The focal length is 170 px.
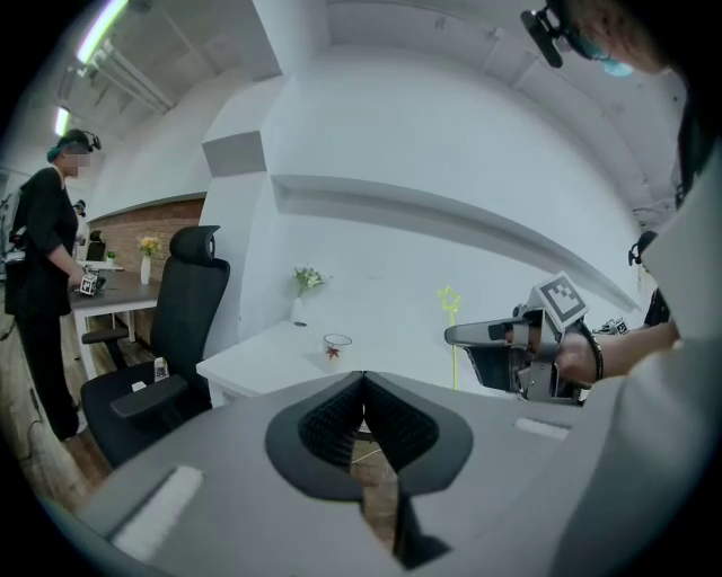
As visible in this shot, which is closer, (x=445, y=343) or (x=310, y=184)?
(x=310, y=184)

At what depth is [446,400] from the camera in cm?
6.3

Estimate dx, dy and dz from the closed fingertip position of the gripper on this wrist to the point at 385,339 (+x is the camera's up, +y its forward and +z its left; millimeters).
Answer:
(-196, 678, -108)

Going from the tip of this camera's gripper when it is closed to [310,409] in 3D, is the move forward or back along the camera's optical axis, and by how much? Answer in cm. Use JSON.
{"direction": "back", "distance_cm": 5.3}

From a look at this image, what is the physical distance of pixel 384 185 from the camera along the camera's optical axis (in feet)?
2.313

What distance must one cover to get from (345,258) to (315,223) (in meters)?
0.253

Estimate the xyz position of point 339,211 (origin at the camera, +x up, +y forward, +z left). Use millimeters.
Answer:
(405, 851, 116)

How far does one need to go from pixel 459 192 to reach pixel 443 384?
80.8 centimetres

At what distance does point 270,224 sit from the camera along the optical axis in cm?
80.6

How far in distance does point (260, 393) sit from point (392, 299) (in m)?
0.698

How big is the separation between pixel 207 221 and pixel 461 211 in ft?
4.402

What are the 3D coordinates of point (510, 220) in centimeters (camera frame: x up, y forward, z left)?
(35.1, 68.2, -77.6)

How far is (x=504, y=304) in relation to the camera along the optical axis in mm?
842

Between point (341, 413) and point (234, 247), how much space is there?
88.1cm

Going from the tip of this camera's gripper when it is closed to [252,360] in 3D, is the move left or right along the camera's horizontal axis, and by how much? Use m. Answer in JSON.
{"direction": "left", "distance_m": 0.298}

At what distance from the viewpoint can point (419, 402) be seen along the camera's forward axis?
0.063 meters

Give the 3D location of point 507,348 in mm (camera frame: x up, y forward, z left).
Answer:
(-81, 177, -193)

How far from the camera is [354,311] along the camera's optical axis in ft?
2.829

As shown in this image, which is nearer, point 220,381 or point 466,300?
point 220,381

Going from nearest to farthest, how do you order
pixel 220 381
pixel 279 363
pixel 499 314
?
pixel 220 381 → pixel 279 363 → pixel 499 314

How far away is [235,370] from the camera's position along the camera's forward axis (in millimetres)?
324

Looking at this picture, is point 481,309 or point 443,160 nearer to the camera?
point 443,160

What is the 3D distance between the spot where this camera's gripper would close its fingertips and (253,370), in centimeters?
38.8

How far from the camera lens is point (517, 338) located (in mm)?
161

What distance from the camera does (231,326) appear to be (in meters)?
0.689

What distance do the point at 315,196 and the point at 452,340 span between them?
3.080ft

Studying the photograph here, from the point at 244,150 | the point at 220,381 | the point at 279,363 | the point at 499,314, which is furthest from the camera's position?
the point at 499,314
